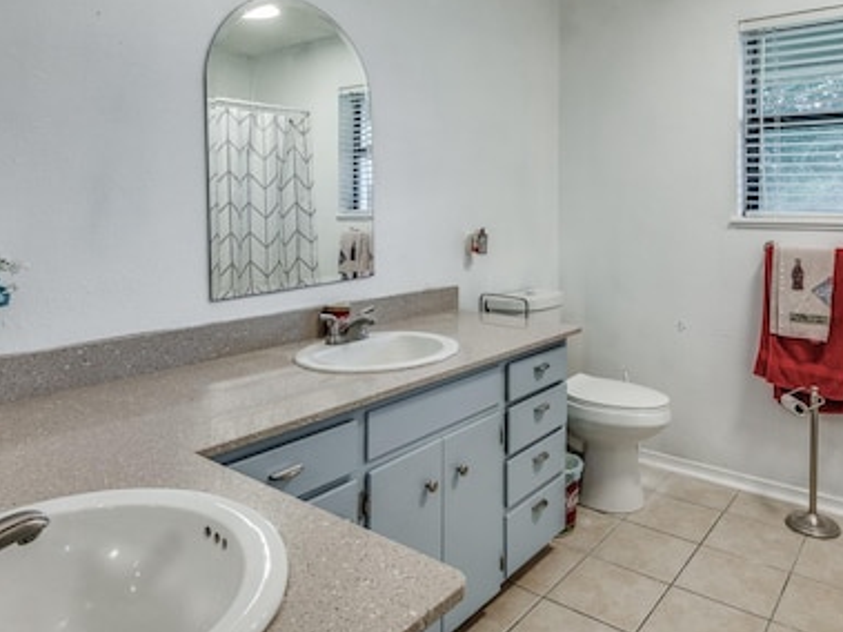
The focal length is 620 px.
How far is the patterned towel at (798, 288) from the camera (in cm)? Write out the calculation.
Endpoints: (802, 247), (802, 340)
True span ≈ 37.6 cm
Apparent span = 340 - 247 = 93 px
Depth = focal length * true span / apparent span = 620 * 37.6 / 93 = 250.7 cm
